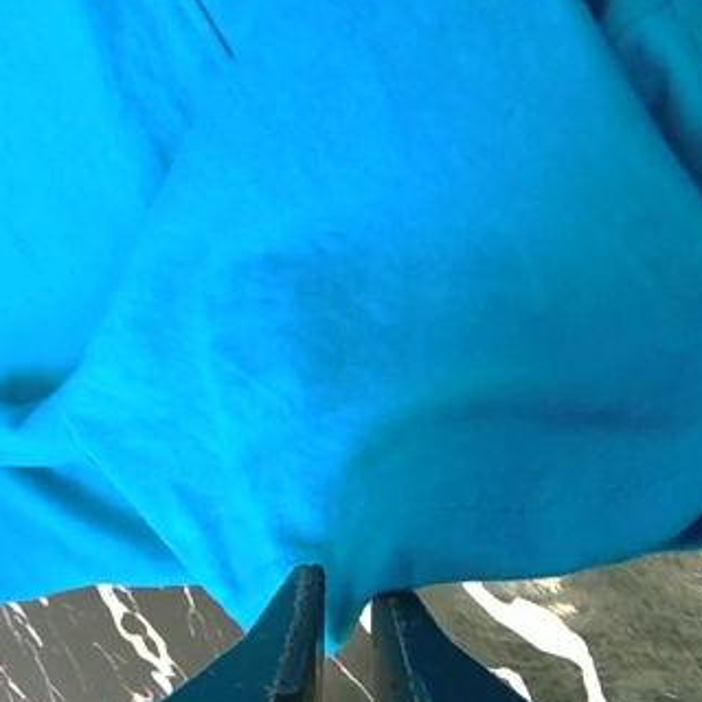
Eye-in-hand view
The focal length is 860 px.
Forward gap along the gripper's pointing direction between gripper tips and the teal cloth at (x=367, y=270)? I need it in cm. 5 cm ahead.
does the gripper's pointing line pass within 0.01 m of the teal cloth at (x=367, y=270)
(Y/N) N
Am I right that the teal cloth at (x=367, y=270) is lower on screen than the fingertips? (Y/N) N.
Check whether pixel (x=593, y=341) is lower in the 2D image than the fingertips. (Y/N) N.
